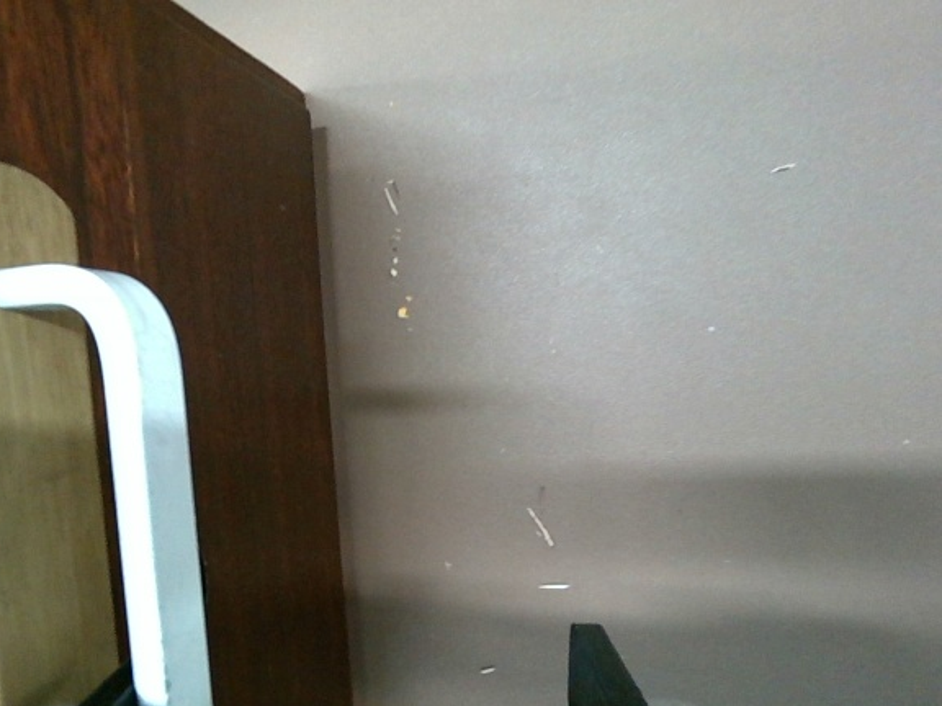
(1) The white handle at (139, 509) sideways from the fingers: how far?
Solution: 4.1 cm to the left, more or less.
